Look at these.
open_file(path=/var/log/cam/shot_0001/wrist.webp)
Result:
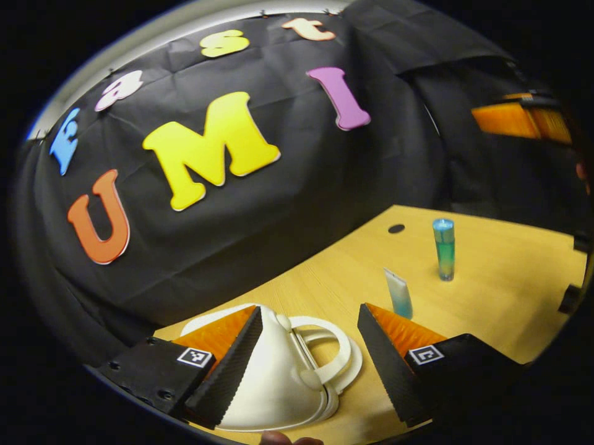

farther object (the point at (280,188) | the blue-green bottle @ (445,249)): the point at (280,188)
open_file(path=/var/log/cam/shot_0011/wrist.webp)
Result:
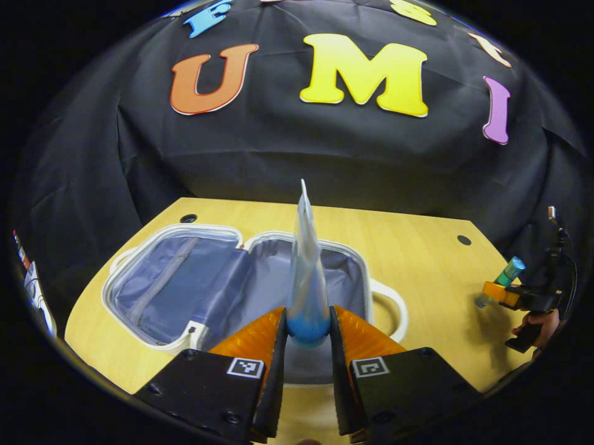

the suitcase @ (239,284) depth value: 27.4 cm
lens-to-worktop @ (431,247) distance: 41.8 cm
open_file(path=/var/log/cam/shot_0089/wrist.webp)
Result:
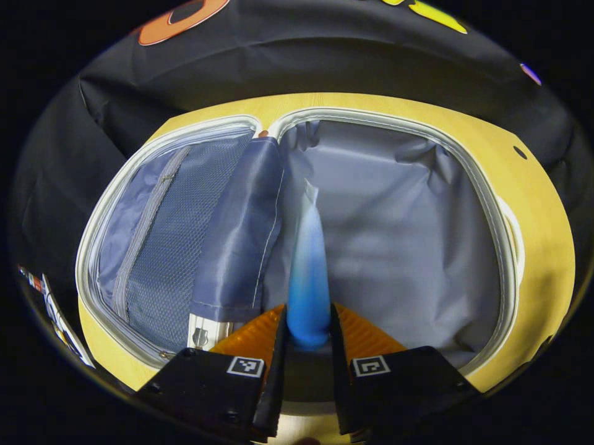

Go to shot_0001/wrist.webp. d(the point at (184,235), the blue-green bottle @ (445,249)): 61.3 cm
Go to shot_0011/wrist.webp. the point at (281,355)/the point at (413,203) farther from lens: the point at (413,203)
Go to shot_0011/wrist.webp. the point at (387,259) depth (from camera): 39.2 cm
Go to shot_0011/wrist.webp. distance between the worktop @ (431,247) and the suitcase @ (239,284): 45.8 cm
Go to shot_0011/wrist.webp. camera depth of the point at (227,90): 41.8 cm
